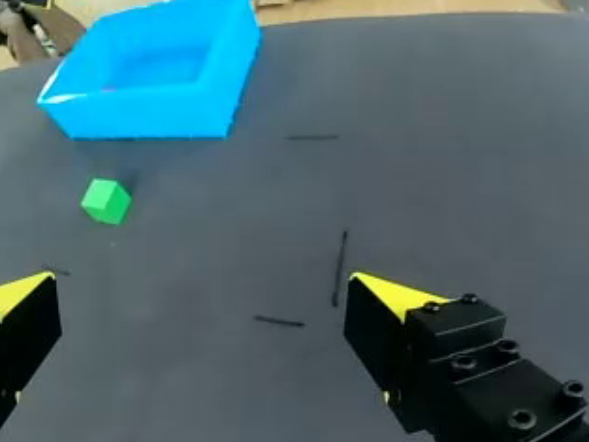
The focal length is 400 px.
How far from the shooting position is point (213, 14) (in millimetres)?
409

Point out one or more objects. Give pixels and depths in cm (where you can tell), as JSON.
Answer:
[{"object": "blue box", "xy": [153, 81]}, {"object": "green cube", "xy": [108, 198], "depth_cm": 32.9}]

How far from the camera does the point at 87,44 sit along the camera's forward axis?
0.42 m

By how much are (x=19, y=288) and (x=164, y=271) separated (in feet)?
0.75

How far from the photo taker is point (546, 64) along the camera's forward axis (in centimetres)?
32.2

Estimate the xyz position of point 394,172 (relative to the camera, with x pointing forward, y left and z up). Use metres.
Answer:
(0.312, -0.080, 0.036)

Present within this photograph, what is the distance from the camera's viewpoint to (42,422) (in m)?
0.26

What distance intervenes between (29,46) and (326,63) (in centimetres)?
202.4

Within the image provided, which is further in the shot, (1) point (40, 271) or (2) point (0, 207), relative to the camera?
(2) point (0, 207)

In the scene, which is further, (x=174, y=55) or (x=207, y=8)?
(x=174, y=55)

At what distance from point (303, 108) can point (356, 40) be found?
112mm

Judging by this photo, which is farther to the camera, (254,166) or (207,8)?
(207,8)

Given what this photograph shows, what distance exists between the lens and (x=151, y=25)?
0.43m

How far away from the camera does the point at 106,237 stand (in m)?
0.34

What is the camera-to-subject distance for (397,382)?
0.290ft

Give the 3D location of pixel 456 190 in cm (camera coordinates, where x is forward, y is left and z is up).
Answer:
(29.1, -12.6, 1.8)

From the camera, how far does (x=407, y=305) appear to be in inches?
3.79

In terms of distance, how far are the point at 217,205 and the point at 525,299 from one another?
25.6cm
